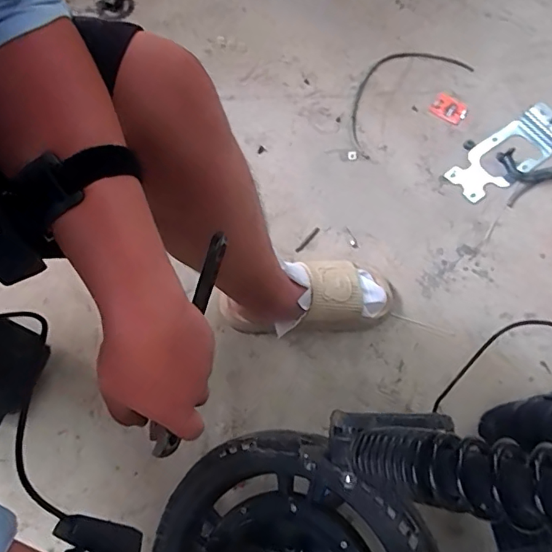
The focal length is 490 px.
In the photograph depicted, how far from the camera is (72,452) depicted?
75.6 cm

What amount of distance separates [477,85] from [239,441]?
33.81 inches

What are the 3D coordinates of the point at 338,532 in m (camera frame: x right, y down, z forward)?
(0.072, 0.297, 0.564)

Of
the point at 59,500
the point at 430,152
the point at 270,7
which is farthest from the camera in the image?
the point at 270,7

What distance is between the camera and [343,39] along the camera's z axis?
1.077 m

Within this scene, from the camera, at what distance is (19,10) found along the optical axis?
298 mm

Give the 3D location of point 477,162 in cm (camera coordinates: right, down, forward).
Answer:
(39.4, -22.2, 95.4)

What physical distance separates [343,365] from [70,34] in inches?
24.53

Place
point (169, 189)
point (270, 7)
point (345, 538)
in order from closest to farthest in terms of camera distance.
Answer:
point (169, 189) < point (345, 538) < point (270, 7)

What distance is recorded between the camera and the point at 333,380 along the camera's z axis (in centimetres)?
79.4

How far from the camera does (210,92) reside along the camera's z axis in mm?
419

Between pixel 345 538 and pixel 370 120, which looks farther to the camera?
pixel 370 120

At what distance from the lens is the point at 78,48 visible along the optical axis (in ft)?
1.088

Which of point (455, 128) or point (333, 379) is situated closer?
point (333, 379)

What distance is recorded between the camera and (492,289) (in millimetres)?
854

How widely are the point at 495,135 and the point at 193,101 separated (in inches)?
30.42

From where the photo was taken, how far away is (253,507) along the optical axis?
60.9cm

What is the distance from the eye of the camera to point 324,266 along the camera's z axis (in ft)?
2.650

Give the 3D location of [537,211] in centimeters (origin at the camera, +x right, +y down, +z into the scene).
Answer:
(48.8, -12.1, 91.0)

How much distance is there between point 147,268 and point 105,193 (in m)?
0.056

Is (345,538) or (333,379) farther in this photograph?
(333,379)

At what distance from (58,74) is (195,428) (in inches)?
11.07

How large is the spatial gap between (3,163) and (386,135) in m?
0.792
